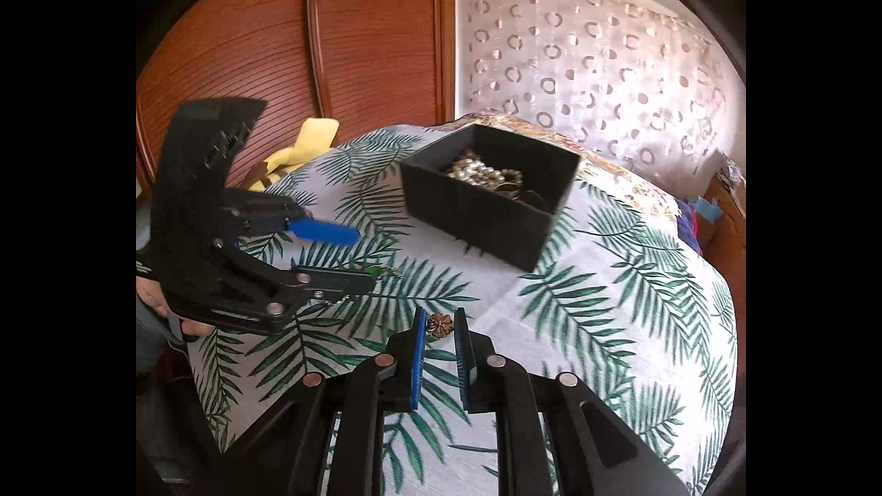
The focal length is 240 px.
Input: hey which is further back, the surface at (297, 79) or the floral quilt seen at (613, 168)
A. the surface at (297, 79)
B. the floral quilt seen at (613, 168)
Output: B. the floral quilt seen at (613, 168)
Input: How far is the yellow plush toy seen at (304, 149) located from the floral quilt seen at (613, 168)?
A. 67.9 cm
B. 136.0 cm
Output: B. 136.0 cm
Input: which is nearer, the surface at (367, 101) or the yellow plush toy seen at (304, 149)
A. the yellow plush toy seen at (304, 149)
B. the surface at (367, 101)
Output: A. the yellow plush toy seen at (304, 149)
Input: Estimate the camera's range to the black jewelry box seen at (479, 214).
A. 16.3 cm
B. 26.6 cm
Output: A. 16.3 cm
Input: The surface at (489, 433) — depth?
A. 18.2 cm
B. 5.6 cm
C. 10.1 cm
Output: C. 10.1 cm
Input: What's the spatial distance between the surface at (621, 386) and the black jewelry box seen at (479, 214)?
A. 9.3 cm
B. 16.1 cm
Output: B. 16.1 cm
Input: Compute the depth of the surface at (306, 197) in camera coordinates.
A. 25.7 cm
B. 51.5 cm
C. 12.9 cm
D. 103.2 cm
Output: A. 25.7 cm
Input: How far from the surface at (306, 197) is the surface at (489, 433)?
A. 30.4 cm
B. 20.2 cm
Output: A. 30.4 cm
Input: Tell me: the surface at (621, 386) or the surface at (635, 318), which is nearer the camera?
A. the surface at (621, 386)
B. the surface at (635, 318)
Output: A. the surface at (621, 386)
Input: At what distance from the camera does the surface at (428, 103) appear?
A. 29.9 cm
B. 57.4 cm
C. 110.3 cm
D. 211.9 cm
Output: C. 110.3 cm
